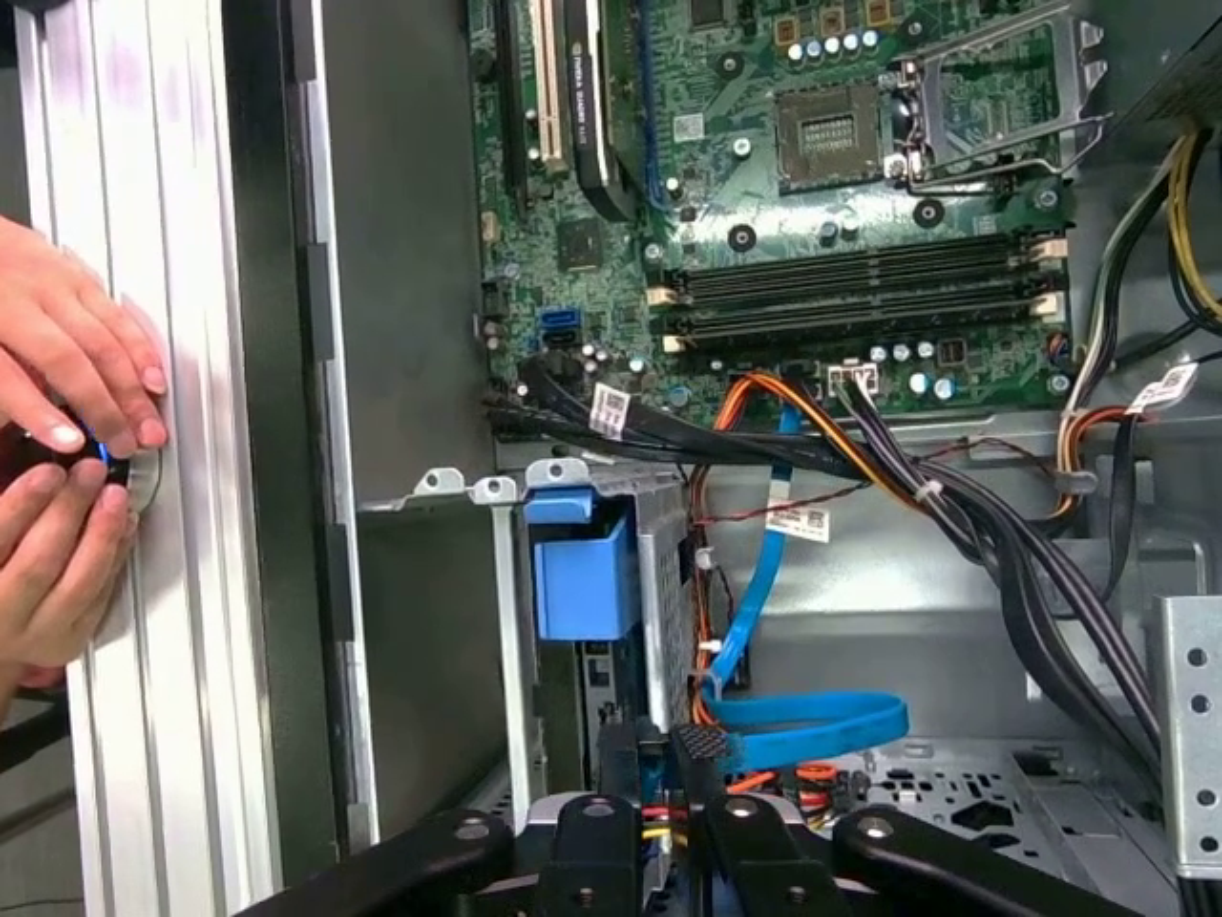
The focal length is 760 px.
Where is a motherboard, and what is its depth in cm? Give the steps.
Pixel: (812, 191)
Edges: (480, 212), (1072, 212)
Apparent size = 1072 − 480 = 592 px
True size ≈ 25.2 cm
Distance = focal length × true size / apparent size = 760 × 25.2 / 592 = 32.4 cm
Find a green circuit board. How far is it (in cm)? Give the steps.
Pixel: (558, 258)
Edges: (482, 212), (1070, 212)
Apparent size = 1070 − 482 = 588 px
True size ≈ 24.7 cm
Distance = focal length × true size / apparent size = 760 × 24.7 / 588 = 31.9 cm
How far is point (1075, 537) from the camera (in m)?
0.276
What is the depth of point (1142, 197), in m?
0.278
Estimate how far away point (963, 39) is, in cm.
29.5
